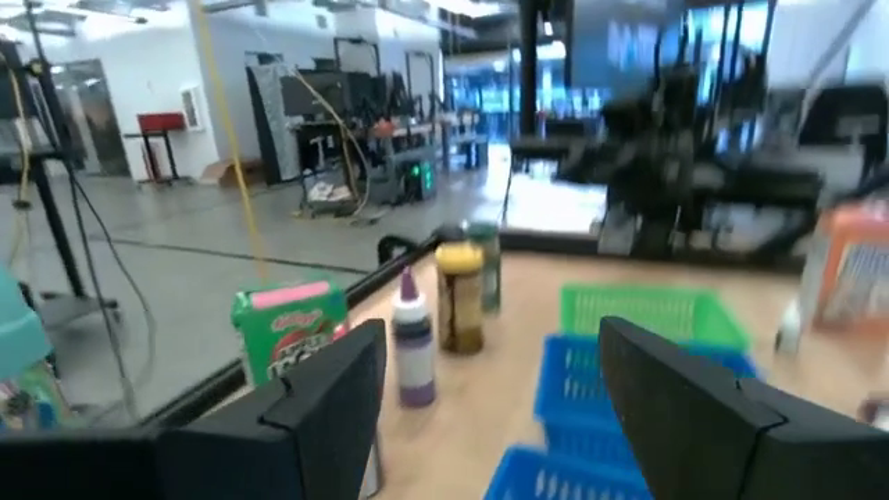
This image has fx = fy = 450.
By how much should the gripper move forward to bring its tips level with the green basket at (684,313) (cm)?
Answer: 31.6 centimeters.
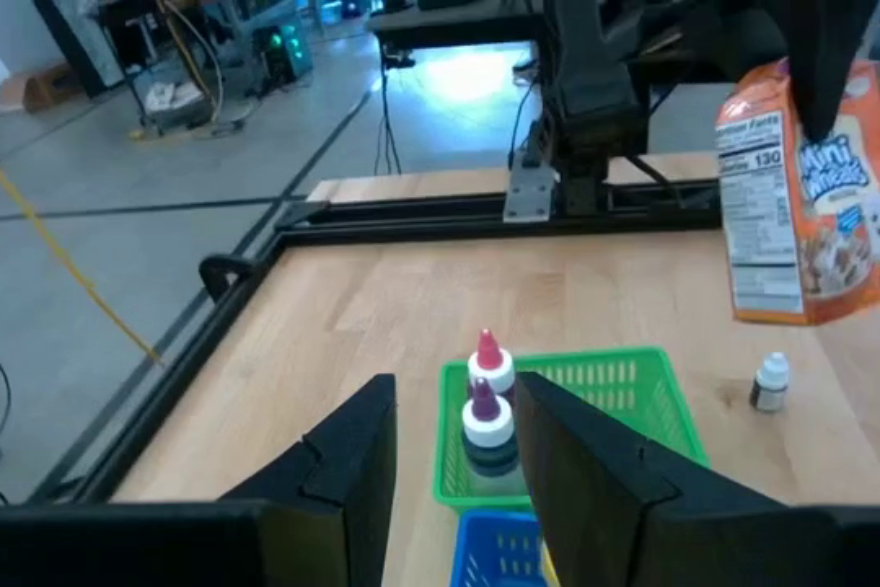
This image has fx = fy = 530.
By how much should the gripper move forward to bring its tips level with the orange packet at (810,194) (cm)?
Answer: 16.0 centimeters.
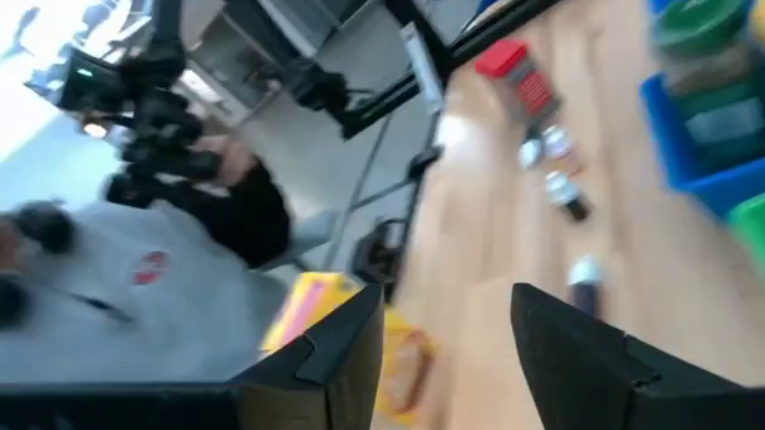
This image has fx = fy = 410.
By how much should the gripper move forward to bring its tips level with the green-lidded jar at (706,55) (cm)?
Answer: 13.6 centimeters.
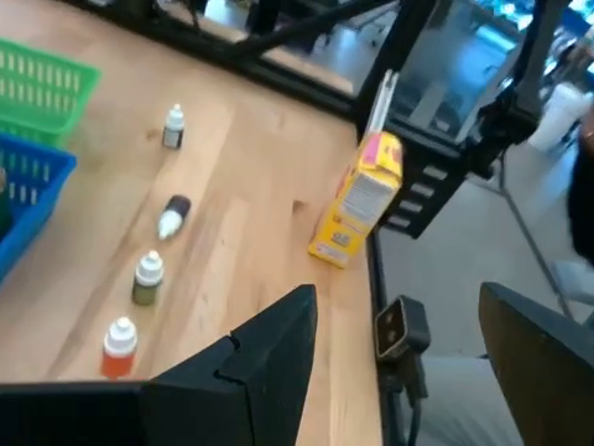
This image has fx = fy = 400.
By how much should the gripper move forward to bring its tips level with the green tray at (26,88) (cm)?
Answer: 28.7 centimeters.
